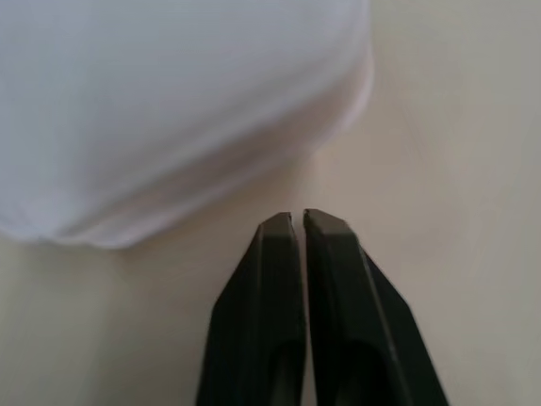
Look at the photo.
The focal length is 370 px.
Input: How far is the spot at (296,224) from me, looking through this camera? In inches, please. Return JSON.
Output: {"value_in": 3.6}
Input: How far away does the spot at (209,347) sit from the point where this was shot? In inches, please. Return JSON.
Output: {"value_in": 2.4}
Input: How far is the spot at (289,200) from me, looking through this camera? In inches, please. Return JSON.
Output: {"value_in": 3.7}
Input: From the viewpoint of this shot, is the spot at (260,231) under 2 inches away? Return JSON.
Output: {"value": false}
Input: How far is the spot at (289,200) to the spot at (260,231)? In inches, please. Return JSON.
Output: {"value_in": 0.7}
